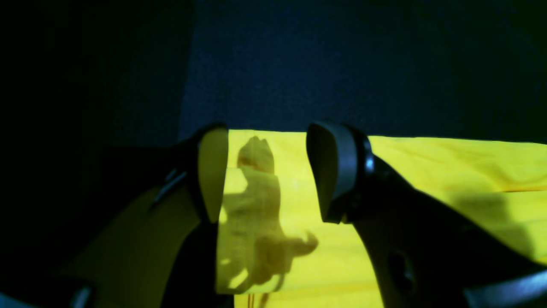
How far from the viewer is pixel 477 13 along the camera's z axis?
0.324 m

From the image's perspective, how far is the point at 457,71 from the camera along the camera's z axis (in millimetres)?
280

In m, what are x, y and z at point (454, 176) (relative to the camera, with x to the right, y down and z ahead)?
(0.170, 0.019, 0.222)

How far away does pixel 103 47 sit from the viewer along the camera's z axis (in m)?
0.203

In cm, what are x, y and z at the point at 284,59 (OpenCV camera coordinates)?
(0.7, -9.9, 23.7)

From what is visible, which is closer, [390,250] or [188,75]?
[390,250]

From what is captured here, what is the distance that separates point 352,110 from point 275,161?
0.098m

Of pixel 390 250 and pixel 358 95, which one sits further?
pixel 358 95

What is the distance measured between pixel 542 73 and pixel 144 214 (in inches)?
19.31

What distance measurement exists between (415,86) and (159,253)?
28.9 centimetres

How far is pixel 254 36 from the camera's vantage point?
238mm

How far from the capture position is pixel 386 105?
0.244m

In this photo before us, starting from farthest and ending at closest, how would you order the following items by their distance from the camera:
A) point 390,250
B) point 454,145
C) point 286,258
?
point 454,145 > point 286,258 > point 390,250

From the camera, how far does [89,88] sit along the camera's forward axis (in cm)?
19.1

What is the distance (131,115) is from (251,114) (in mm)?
99

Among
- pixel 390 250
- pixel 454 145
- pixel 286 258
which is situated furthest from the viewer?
pixel 454 145

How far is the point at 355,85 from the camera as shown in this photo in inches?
9.59

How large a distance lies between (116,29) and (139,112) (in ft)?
0.289

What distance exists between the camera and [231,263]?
0.162 m

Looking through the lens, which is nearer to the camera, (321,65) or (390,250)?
(390,250)

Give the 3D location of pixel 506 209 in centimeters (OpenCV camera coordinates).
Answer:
(21.0, 4.9, 21.0)

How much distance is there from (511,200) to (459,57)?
0.595 ft

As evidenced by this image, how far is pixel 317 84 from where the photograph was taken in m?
0.235
